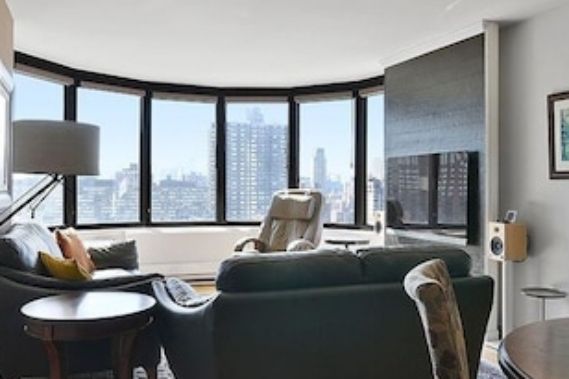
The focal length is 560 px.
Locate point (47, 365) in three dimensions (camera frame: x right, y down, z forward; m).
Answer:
(-1.28, 0.95, 3.03)

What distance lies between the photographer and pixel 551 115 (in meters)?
4.04

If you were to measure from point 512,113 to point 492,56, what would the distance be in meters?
0.49

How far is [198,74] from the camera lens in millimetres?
6627

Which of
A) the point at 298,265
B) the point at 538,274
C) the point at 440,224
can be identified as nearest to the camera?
the point at 298,265

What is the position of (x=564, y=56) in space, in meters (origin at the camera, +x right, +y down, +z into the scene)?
(2.02, -0.95, 3.99)

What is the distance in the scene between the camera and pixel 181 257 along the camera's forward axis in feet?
23.1

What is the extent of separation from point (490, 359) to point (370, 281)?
77.3 inches

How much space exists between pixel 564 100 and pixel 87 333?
3.45 metres

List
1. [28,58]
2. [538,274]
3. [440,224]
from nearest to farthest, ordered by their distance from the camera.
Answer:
[538,274] < [440,224] < [28,58]

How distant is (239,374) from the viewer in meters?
2.37

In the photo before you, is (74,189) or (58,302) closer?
(58,302)

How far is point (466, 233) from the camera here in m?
4.61

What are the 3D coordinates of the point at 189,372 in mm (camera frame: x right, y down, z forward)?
(-445, 863, 2624)

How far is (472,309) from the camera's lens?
2828mm

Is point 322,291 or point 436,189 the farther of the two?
point 436,189

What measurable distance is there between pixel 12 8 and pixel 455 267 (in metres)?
3.64

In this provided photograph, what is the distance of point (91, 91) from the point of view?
6724mm

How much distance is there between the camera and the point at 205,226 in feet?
24.6

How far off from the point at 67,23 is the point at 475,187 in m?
3.57

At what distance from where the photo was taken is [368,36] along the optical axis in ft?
16.0

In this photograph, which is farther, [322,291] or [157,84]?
[157,84]

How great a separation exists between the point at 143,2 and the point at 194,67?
2.17 m
